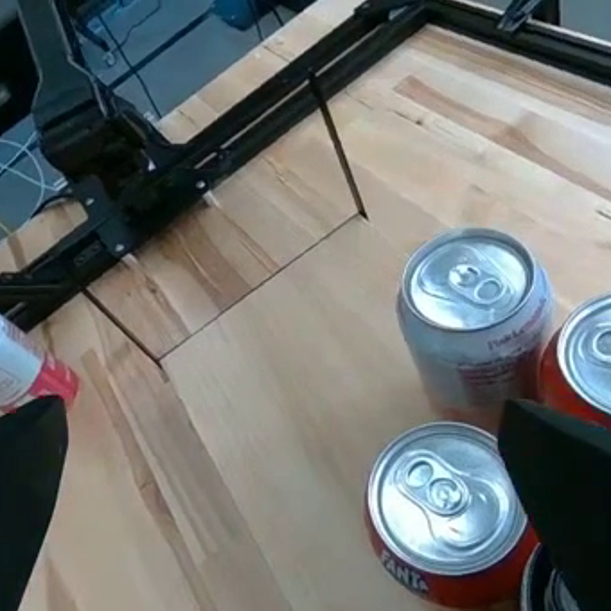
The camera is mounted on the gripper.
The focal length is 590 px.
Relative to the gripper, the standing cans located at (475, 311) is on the right.
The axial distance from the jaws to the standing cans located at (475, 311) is 132 millimetres.
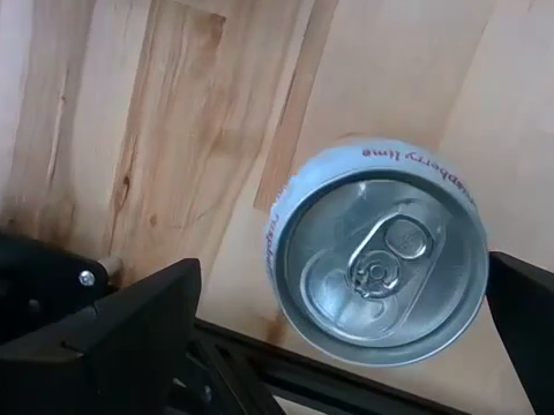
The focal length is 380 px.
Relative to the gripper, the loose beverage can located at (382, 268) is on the right.
